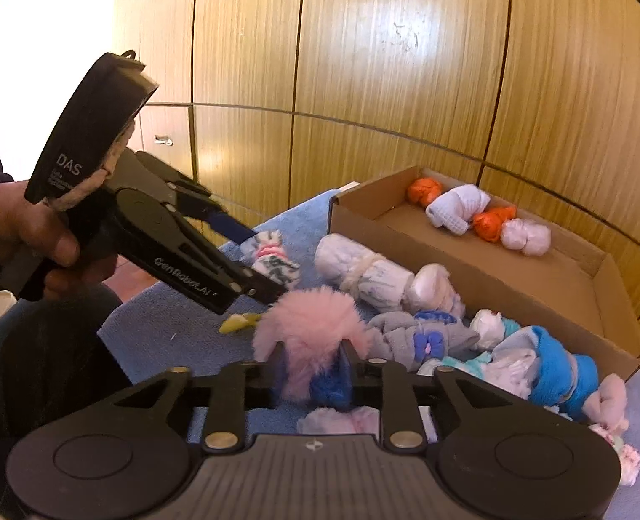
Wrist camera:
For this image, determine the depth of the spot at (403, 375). about 8.4 cm
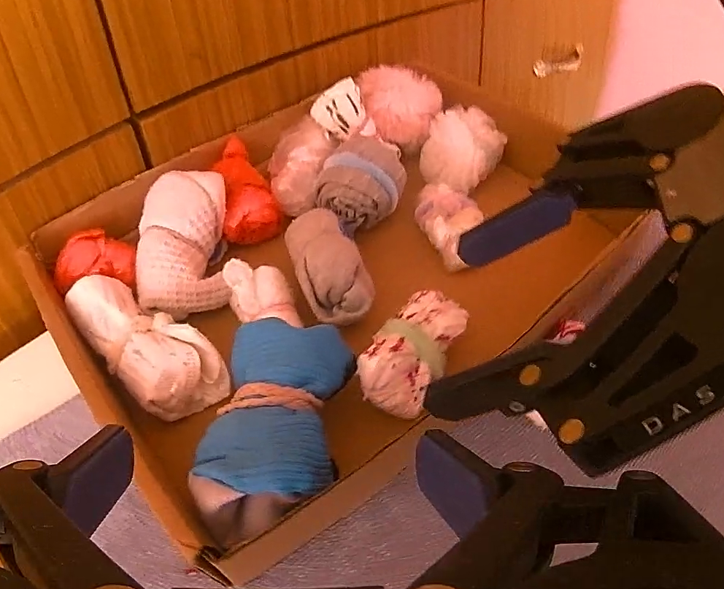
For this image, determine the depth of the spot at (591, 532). about 8.3 cm
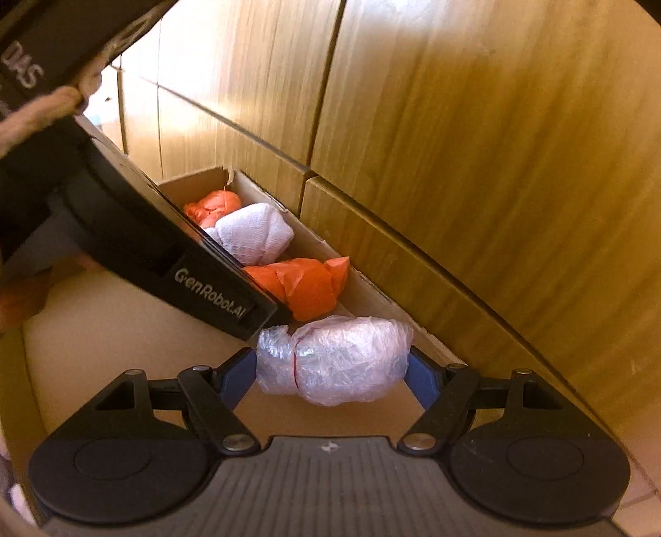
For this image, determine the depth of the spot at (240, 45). about 17.1 cm
